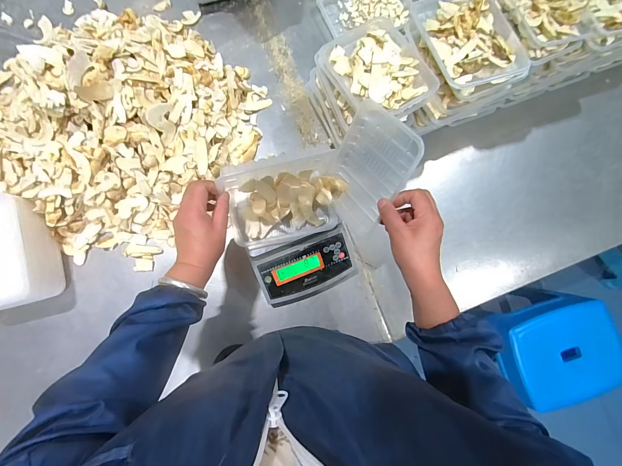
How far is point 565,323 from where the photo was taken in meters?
1.001

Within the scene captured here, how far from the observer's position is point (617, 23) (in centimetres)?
52.1

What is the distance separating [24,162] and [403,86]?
0.656m

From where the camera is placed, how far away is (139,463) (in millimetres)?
184

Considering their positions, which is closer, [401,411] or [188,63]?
[401,411]

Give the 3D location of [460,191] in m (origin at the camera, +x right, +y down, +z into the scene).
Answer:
(0.334, -0.092, 0.693)

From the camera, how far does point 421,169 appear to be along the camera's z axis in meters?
0.704

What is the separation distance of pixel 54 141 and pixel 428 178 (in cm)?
72.2

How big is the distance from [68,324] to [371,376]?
0.612 metres

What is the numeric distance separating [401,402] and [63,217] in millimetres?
658

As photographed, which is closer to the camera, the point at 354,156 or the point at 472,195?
the point at 354,156

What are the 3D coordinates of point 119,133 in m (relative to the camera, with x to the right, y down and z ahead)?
(-0.331, -0.173, 0.537)

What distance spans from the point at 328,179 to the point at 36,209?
0.527 metres

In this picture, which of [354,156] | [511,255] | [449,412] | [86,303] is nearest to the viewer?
[449,412]

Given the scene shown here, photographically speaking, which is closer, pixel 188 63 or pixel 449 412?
pixel 449 412

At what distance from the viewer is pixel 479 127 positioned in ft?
2.424

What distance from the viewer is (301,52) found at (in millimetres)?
720

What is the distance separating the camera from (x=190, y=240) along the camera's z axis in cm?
42.9

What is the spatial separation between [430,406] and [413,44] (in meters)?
0.573

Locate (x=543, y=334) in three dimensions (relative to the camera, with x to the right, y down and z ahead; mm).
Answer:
(781, 342, 1045)

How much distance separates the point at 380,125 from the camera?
0.462 metres

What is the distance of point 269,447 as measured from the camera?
0.190 m

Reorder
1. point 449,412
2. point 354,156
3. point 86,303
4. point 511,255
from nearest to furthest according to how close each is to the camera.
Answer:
point 449,412 → point 354,156 → point 86,303 → point 511,255
